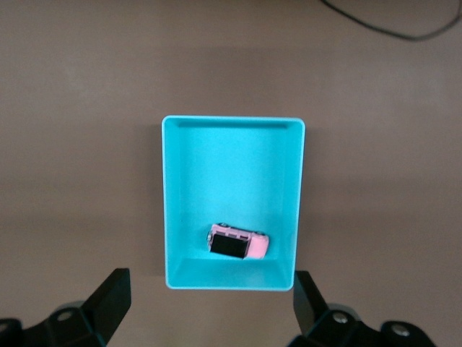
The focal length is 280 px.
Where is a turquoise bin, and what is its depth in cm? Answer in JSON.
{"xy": [233, 168], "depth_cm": 57.7}
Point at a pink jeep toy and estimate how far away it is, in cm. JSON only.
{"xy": [227, 240], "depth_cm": 55.7}
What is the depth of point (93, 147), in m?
0.57
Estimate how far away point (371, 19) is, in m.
0.53
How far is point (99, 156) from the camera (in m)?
0.57
